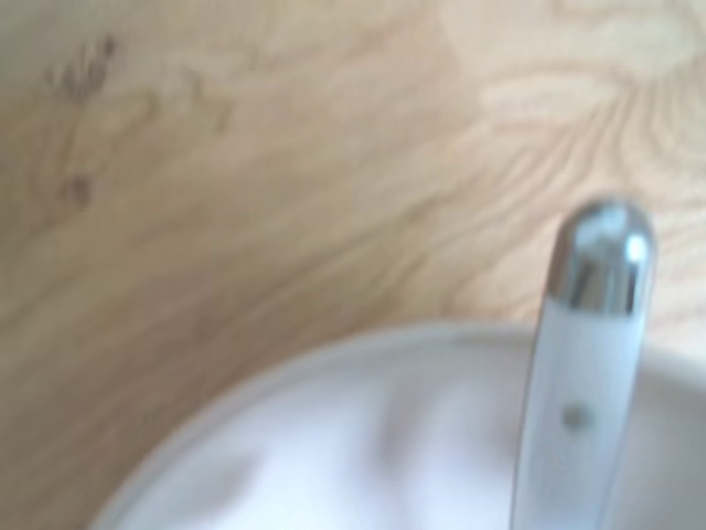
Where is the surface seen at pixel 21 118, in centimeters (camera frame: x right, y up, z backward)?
(-11.9, 5.3, -23.3)

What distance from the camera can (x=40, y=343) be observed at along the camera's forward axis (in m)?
0.228

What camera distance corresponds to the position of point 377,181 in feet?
0.715

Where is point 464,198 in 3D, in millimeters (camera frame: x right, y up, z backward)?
(33, 23, -214)

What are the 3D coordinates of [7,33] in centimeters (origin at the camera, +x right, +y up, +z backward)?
(-12.6, 8.3, -23.6)

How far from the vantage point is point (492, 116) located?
215mm

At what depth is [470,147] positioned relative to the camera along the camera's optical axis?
0.215m

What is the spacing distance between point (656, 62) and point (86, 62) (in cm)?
19.0

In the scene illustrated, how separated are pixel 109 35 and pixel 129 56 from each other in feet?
0.035

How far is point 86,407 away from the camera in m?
0.225

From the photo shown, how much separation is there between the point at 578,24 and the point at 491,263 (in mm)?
81

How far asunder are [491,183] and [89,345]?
145 millimetres

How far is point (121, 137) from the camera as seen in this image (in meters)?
0.229

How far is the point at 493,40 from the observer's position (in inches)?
8.52

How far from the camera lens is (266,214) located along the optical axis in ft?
0.727

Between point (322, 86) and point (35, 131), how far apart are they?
102 millimetres

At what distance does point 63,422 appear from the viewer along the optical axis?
225 millimetres

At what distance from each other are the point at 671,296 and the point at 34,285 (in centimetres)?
20.9
